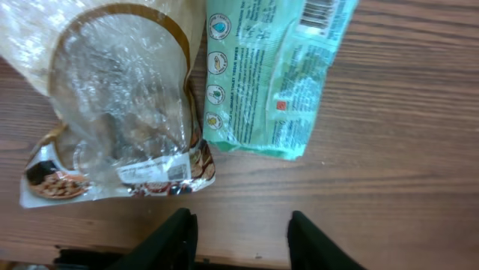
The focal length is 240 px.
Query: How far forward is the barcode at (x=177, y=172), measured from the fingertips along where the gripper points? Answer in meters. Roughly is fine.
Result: approximately 0.08 meters
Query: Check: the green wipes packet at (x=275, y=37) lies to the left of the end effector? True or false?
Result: false
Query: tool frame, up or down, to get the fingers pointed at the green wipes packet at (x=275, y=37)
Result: up
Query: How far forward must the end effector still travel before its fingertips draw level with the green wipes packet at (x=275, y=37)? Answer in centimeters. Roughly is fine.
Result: approximately 7 centimeters
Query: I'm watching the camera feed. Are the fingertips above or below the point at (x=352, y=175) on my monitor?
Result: below
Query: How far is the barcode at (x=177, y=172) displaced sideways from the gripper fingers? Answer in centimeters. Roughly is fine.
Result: left: 5 centimeters
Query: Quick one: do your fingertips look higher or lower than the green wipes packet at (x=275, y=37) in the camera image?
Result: lower
